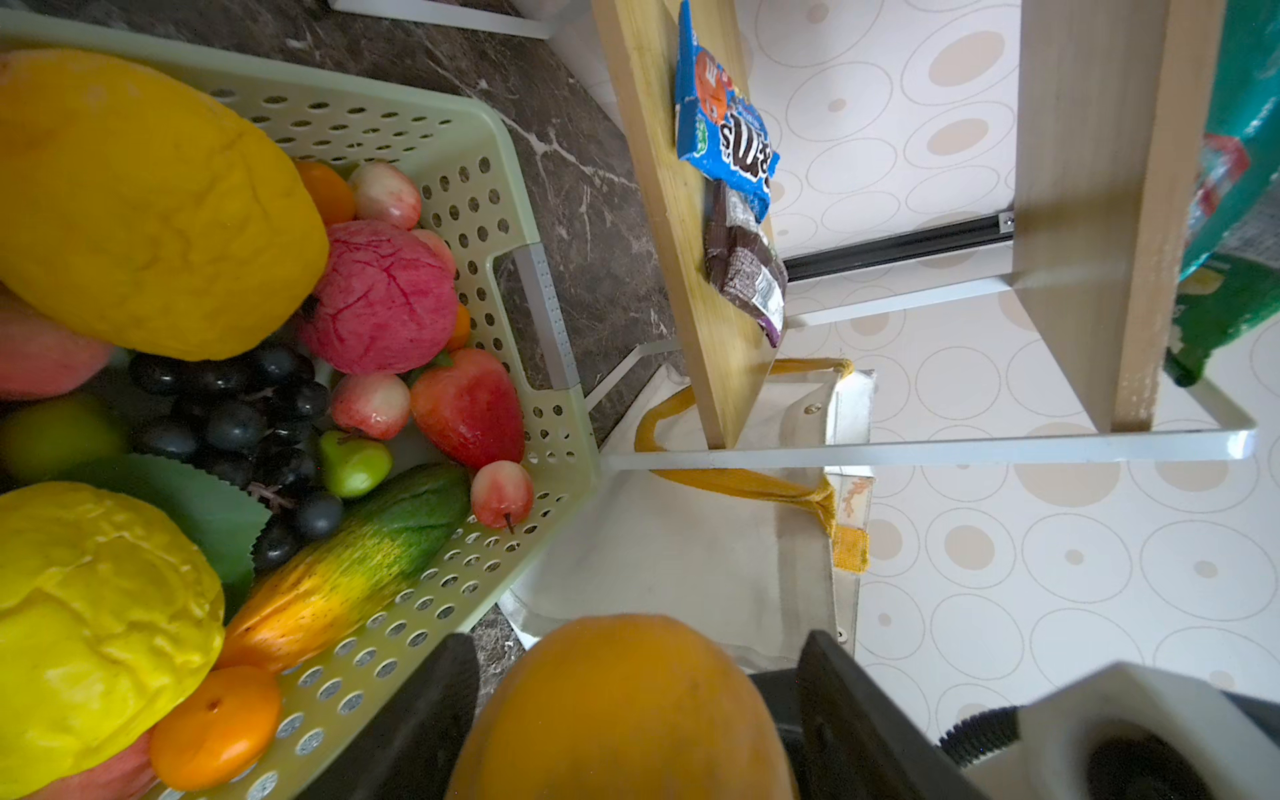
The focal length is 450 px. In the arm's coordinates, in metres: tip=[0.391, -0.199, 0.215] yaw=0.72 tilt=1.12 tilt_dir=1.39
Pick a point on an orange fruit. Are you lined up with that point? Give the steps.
Orange fruit: pixel (624, 714)
Where the gripper would land, going straight down: (274, 567)
Offset right in the image: about -0.026 m, ignoring height (the point only appears right of the landing spot because of the viewpoint)
Offset up in the image: about 0.005 m, ignoring height (the point only appears below the landing spot because of the viewpoint)
Image right, in the arm's axes = (cos(yaw), sin(yaw)) = (cos(0.72), sin(0.72)) = (0.752, 0.659)
Image up, in the arm's axes = (-sin(yaw), cos(yaw)) = (-0.659, 0.752)
Move = offset right * image right + offset up * image up = -0.026 * (0.752, 0.659) + 0.005 * (-0.659, 0.752) = (-0.023, -0.013) m
New position = tip + move = (0.391, -0.199) + (-0.023, -0.013) = (0.368, -0.212) m
Length of the move = sqrt((-0.023)^2 + (-0.013)^2) = 0.026 m
Lined up (within 0.02 m)? 0.026 >= 0.02, so no
